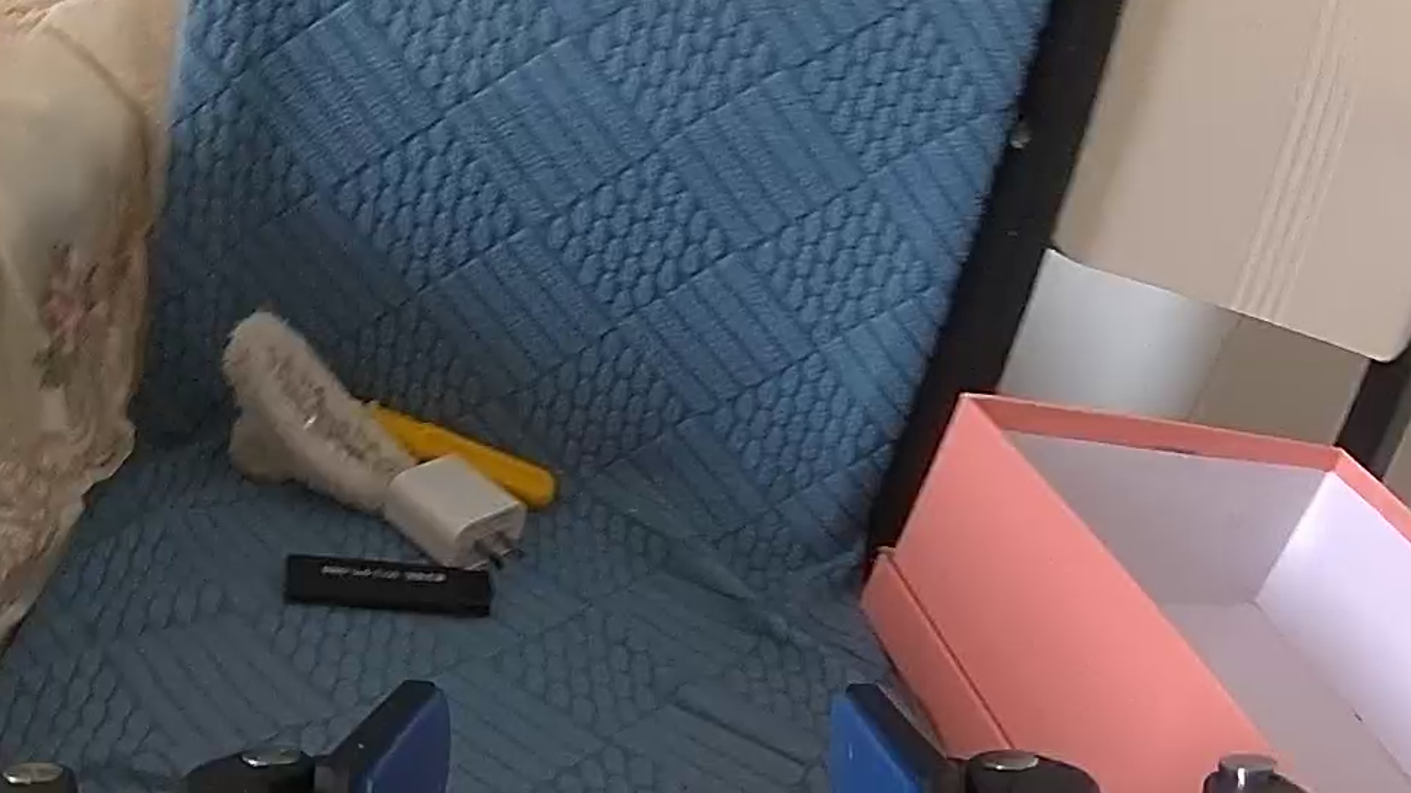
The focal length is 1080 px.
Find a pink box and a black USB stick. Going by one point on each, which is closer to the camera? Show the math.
Pink box: at (1132, 599), depth ≈ 34.3 cm
Black USB stick: at (317, 580), depth ≈ 41.7 cm
Comparison: 34.3 < 41.7
Closer: pink box
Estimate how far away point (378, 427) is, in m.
0.481
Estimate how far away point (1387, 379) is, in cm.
54.8
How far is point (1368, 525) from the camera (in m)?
0.513
